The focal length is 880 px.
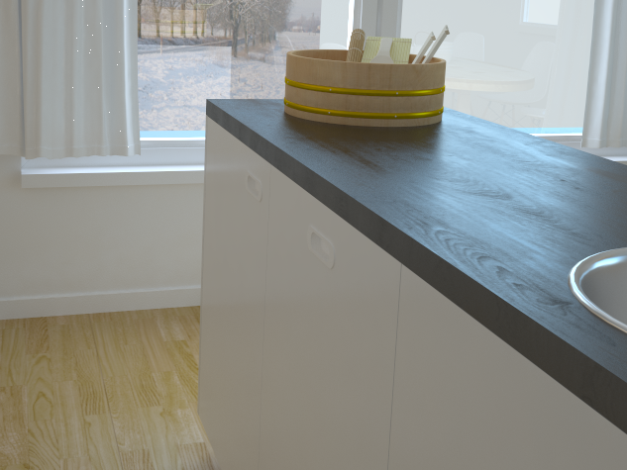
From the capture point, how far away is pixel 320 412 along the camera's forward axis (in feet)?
4.74

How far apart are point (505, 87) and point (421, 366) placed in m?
2.85

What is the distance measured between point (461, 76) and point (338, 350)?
2.51 meters

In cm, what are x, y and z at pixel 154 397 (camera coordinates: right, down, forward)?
(-48, 48, 271)

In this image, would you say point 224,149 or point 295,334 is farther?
point 224,149

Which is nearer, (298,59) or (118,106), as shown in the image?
(298,59)

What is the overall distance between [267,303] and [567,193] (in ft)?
2.06

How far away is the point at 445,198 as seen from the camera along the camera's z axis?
1287 millimetres

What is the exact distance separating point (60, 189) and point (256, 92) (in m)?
0.82

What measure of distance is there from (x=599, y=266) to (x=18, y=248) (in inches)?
101

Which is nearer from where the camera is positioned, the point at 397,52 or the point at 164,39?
the point at 397,52

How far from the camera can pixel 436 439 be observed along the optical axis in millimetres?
1052

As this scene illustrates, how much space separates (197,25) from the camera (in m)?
3.23

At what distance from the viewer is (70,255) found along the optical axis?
324cm

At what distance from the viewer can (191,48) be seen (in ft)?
10.7

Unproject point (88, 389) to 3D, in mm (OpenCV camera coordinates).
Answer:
(-685, 465, 2739)

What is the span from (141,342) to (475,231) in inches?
84.7

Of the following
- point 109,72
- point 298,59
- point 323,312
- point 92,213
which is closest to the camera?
point 323,312

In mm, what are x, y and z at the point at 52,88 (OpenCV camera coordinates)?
(-886, -494, 2923)

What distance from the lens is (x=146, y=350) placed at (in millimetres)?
3027

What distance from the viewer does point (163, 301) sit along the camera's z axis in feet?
11.1

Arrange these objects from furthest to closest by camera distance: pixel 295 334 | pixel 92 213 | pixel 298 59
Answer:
1. pixel 92 213
2. pixel 298 59
3. pixel 295 334

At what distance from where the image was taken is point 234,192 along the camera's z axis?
194 centimetres
